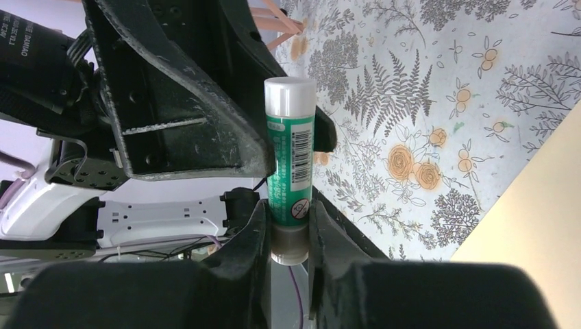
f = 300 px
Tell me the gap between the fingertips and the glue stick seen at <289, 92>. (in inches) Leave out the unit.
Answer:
2.5
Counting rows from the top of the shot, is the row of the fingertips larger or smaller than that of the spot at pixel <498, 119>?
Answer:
larger
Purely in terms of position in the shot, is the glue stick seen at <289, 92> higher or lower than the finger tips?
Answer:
higher
